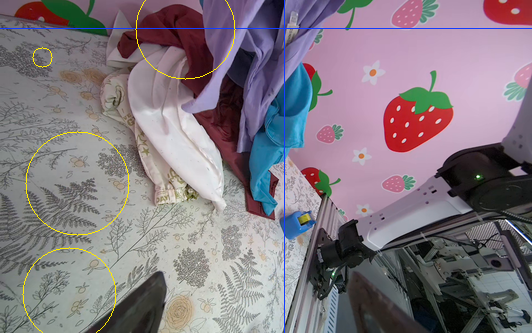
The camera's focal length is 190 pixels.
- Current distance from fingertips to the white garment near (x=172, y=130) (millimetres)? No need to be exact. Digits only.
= 289
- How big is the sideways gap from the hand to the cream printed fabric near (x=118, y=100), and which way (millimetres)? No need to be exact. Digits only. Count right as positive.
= -246
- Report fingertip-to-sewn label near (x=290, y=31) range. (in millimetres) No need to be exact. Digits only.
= 305
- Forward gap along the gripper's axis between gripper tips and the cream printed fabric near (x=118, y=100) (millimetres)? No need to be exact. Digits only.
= 289
